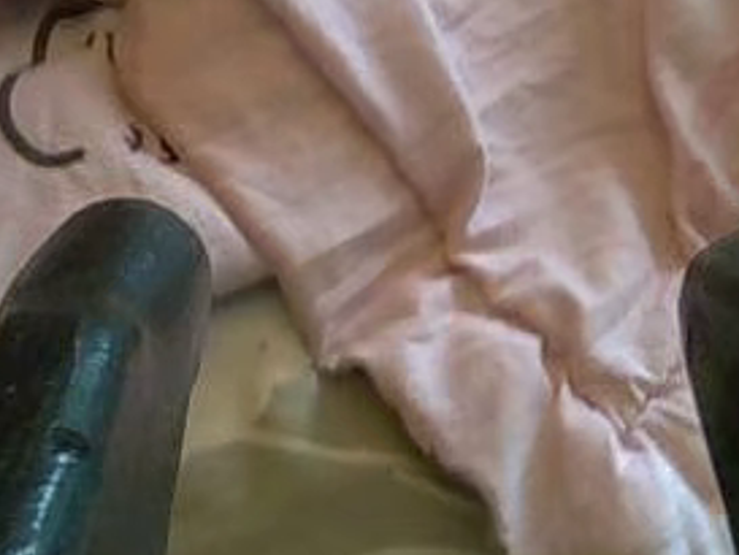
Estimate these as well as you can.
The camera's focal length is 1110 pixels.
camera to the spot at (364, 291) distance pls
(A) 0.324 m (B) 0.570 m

(A) 0.324 m

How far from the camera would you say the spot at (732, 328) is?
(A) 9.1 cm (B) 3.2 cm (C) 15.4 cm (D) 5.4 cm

(A) 9.1 cm

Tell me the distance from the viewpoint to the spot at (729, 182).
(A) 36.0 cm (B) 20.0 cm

(A) 36.0 cm

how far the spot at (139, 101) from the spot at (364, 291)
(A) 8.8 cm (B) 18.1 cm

(A) 8.8 cm

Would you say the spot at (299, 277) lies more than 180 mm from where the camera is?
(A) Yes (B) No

(A) Yes

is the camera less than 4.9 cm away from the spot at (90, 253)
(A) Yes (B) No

(B) No

